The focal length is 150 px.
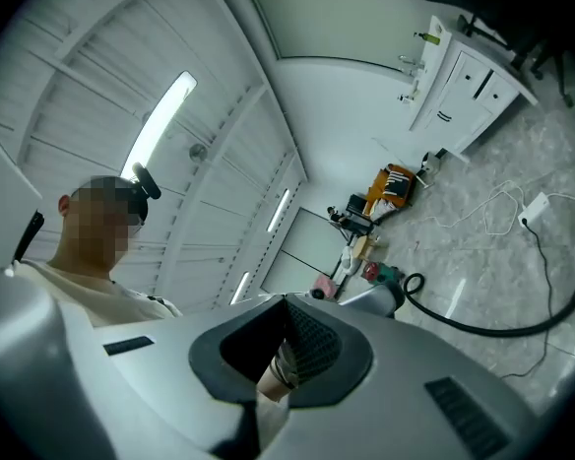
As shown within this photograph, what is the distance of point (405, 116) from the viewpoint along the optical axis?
4.292ft

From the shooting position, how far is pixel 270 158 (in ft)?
9.914

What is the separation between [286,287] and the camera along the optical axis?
5.427 meters

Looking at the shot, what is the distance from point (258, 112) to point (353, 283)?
14.485 feet

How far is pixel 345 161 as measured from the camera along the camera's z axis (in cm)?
306.7

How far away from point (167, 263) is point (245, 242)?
2024 mm

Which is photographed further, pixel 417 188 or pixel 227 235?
pixel 227 235

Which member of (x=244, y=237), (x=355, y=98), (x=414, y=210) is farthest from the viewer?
(x=244, y=237)

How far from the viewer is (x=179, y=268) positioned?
2111mm

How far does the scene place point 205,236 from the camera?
2.385 metres

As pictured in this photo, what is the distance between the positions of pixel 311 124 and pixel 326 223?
3433mm

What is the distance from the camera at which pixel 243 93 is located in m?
1.627

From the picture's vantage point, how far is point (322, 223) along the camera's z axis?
5.273 meters

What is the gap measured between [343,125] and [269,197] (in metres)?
2.238

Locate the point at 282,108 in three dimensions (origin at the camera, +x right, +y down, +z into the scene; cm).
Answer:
(-8.7, -222.5, 226.7)

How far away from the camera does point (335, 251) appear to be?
504.7cm

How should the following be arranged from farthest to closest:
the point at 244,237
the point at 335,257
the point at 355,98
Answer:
the point at 335,257
the point at 244,237
the point at 355,98

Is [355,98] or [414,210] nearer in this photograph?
[355,98]

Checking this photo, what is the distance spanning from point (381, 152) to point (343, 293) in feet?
12.727

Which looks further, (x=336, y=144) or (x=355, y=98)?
(x=336, y=144)

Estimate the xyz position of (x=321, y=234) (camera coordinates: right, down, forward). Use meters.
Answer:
(1.211, 0.179, 5.246)

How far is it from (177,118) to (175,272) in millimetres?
2215

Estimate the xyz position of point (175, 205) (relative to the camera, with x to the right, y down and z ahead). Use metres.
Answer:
(-1.446, -0.310, 1.636)
